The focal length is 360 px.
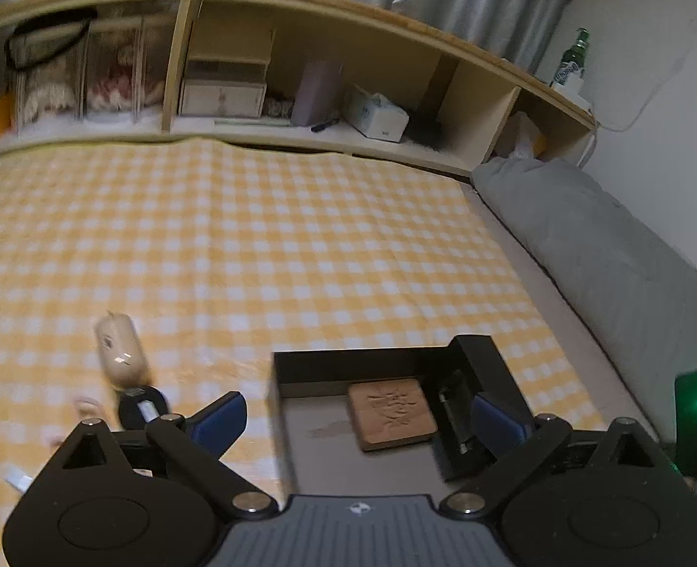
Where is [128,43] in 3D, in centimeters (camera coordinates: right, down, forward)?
(-41.7, -46.5, 48.0)

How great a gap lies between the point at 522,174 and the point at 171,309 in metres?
0.724

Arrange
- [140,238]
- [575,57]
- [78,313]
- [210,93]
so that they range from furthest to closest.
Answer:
1. [575,57]
2. [210,93]
3. [140,238]
4. [78,313]

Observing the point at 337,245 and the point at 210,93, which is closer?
the point at 337,245

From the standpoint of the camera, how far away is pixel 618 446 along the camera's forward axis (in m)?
0.068

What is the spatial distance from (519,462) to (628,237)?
76.9 cm

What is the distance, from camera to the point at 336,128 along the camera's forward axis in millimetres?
755

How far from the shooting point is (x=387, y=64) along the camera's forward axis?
0.808 metres

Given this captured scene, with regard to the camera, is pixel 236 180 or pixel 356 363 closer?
pixel 356 363

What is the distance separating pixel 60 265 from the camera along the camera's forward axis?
32.5cm

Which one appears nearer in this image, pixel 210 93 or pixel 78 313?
pixel 78 313

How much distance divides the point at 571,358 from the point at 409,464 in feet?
1.162

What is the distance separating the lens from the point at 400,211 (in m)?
0.612

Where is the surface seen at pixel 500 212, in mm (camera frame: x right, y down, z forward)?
(322, -156, 716)

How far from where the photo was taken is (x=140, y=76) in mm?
499

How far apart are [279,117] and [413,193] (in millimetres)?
333

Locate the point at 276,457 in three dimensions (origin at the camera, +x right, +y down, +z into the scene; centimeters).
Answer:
(-6.2, 14.5, 27.7)

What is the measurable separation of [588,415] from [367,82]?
2.852 feet

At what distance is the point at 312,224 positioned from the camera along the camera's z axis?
0.516 m

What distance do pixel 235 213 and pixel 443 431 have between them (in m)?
0.383

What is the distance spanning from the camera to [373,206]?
0.590m

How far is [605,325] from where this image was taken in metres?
0.519

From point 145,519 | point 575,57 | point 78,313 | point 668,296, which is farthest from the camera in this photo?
point 575,57
